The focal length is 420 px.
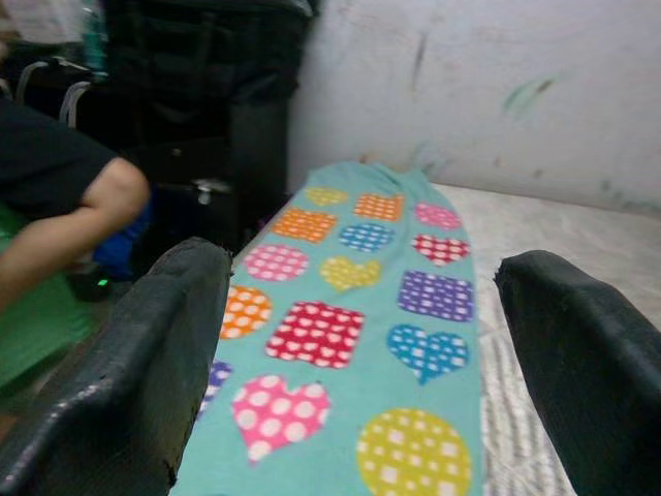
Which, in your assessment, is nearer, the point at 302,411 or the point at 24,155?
the point at 302,411

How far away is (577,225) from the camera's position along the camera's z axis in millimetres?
1049

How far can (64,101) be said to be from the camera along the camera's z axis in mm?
1011

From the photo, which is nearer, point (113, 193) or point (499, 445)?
point (499, 445)

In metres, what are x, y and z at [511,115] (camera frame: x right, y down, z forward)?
(0.494, -0.348, 1.154)

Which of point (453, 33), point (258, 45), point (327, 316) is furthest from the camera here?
point (453, 33)

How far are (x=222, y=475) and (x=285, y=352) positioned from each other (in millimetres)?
189

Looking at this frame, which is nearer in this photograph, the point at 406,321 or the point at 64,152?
the point at 406,321

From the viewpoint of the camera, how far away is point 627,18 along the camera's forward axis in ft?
3.238

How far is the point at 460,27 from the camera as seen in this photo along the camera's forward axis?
109.4 centimetres

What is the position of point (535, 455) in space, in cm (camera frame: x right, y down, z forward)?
(23.4, 24.2, 48.4)

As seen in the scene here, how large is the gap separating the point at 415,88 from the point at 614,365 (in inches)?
48.45

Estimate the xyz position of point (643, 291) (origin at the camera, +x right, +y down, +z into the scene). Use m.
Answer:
(0.592, 0.092, 0.801)

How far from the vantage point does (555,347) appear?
0.259ft

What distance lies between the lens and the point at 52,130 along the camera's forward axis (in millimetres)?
823

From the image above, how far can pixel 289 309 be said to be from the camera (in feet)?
2.246

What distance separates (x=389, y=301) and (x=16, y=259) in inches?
27.30

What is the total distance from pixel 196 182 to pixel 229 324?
1.847ft

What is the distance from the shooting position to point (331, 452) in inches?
18.51

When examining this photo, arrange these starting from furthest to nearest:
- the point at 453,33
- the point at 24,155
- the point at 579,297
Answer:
the point at 453,33, the point at 24,155, the point at 579,297

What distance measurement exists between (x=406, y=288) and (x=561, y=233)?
0.494 metres

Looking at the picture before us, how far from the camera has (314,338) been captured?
0.629m

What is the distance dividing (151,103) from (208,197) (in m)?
0.260
